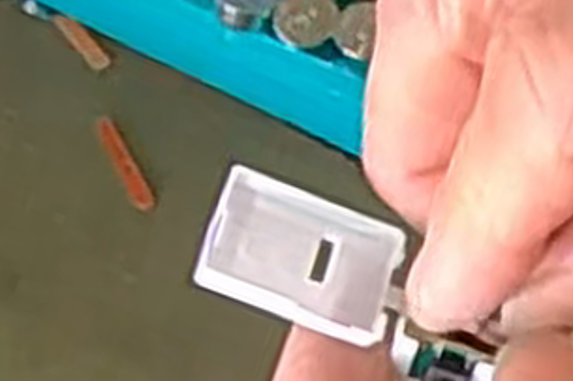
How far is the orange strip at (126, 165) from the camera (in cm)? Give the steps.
Edges: (101, 118), (149, 212)
Physical size ≈ 2.1 cm
Size in pixels = √((149 - 101)² + (212 - 118)²) = 106 px
Focal length ≈ 1470 px
Distance = focal length × physical size / size in pixels = 1470 × 2.1 / 106 = 29.1 cm
